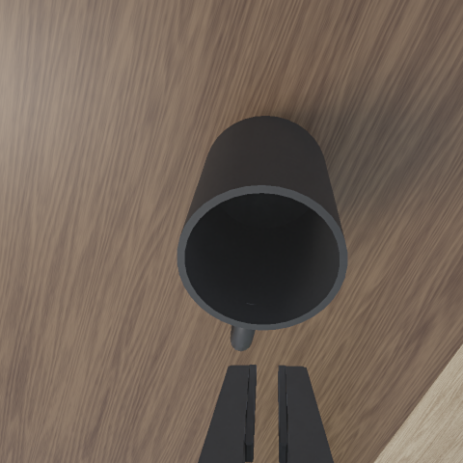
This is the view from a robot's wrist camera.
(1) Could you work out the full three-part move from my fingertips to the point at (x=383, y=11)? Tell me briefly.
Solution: Move 2.0 inches right, 3.6 inches up and 5.4 inches forward.
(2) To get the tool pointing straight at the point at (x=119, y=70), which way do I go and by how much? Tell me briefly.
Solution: You'd go 2.9 inches left and 2.5 inches up.
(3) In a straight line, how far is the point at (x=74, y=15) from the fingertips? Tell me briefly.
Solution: Estimated at 7.4 inches.
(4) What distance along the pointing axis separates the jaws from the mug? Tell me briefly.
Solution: That'd be 5.1 inches.
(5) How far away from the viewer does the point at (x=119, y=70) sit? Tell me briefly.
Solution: Around 9.5 inches.
